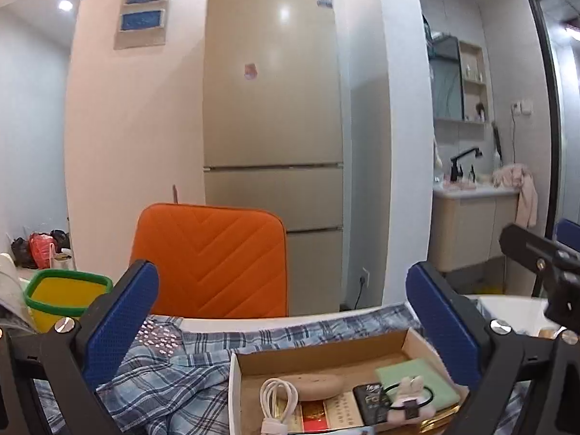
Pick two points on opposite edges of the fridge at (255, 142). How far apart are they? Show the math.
Physical size ≈ 52.0 cm
Edge pixels: (203, 143), (342, 142)
Size in the image = sqrt((342 - 203)^2 + (143 - 142)^2) = 139 px
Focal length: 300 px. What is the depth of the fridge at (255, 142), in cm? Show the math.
Depth = focal length * physical size / size in the image = 300 * 52.0 / 139 = 112.2 cm
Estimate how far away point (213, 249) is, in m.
0.556
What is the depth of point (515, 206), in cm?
136.8
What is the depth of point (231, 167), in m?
1.065
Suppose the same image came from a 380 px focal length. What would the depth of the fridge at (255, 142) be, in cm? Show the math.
Depth = focal length * physical size / size in the image = 380 * 52.0 / 139 = 142.2 cm
